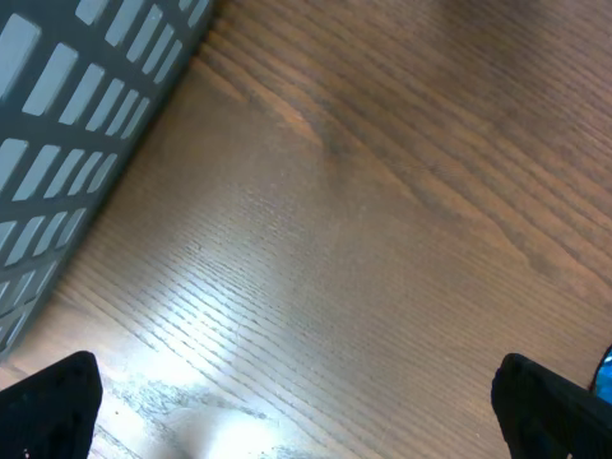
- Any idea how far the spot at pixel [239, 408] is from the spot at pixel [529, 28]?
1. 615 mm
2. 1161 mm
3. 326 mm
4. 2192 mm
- 3
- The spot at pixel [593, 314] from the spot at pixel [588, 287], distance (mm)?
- 19 mm
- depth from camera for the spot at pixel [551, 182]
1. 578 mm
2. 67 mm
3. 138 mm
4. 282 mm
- 4
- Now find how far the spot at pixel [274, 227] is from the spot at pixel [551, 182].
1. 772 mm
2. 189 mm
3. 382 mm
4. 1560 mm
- 2
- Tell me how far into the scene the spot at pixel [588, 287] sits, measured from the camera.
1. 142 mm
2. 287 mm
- 2
